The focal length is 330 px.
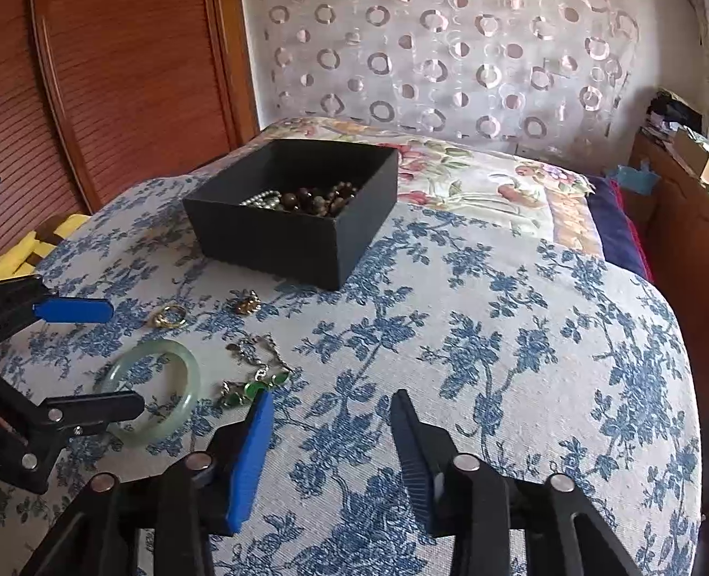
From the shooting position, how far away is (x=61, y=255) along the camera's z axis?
0.948 ft

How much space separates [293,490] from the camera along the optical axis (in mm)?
128

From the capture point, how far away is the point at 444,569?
9.8cm

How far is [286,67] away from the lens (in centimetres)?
181.5

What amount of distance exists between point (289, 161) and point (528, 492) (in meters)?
0.313

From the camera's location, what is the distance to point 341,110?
6.379ft

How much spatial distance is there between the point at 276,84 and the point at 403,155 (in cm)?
141.3

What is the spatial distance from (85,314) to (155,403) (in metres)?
0.086

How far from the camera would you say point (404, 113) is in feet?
6.010

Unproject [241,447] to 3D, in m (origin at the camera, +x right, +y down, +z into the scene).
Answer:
(-0.031, 0.044, 0.080)

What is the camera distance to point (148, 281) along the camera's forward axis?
0.237 m

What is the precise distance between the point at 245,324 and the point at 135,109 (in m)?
1.020

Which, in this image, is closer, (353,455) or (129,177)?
(353,455)

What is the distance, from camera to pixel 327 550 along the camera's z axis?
10.7 centimetres

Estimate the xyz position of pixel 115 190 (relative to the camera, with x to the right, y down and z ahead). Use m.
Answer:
(-0.719, -0.318, 0.789)

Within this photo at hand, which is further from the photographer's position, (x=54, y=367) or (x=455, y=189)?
(x=455, y=189)

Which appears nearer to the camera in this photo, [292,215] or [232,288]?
[292,215]

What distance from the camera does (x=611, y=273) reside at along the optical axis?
23.0cm

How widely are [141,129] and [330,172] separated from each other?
931 mm

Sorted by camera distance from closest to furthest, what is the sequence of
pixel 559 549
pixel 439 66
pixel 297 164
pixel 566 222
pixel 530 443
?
pixel 559 549 < pixel 530 443 < pixel 297 164 < pixel 566 222 < pixel 439 66

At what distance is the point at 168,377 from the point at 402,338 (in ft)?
0.469

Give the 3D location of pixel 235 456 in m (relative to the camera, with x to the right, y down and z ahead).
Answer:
(-0.031, 0.044, 0.075)

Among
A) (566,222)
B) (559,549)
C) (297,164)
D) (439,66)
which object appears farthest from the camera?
(439,66)
